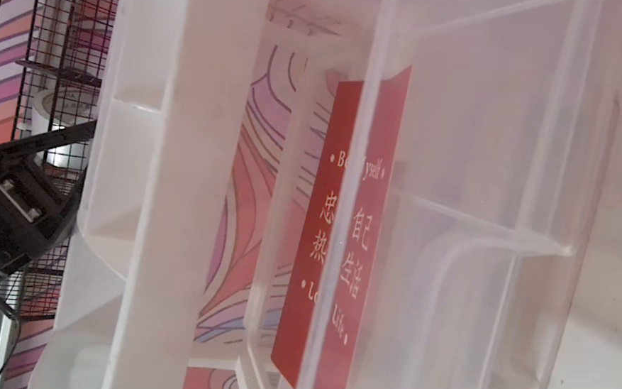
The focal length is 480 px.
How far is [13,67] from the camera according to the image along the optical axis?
64.3 centimetres

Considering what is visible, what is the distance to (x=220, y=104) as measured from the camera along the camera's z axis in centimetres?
20.0

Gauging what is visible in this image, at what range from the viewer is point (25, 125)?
2.083 feet

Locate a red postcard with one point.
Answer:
(318,247)

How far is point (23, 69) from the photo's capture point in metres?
0.627

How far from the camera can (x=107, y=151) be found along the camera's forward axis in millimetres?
249

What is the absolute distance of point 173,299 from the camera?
206 millimetres

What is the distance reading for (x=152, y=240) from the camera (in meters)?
0.200

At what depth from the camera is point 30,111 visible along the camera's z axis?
62.9 centimetres

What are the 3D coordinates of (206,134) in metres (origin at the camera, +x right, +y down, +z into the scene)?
(-0.040, -0.022, 0.200)

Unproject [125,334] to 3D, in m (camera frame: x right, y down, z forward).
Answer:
(-0.071, 0.052, 0.204)
